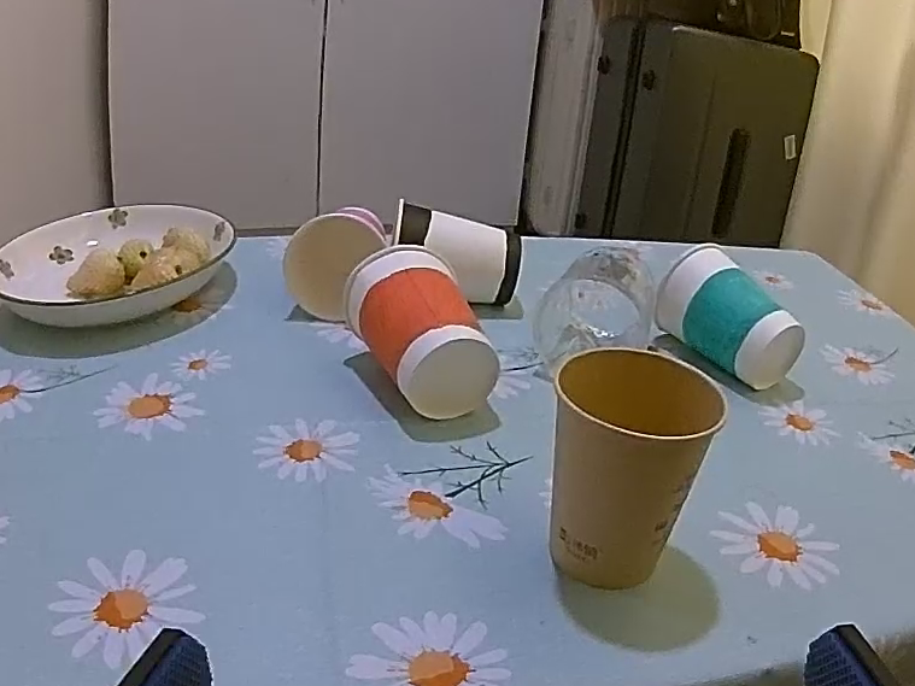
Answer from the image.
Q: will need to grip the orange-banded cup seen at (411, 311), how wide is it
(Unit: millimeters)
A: approximately 58 millimeters
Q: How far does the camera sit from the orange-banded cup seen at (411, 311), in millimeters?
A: approximately 403 millimeters
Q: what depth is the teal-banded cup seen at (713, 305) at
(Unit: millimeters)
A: approximately 484 millimeters
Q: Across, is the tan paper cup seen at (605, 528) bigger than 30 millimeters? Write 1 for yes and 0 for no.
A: 1
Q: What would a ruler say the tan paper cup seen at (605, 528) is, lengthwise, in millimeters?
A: approximately 103 millimeters
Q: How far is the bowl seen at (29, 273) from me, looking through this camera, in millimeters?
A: approximately 501 millimeters
